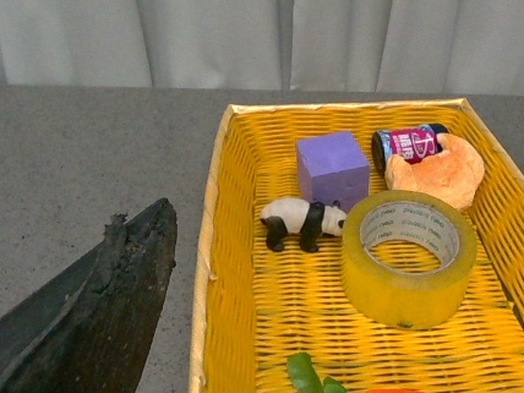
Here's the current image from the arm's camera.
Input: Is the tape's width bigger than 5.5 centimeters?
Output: yes
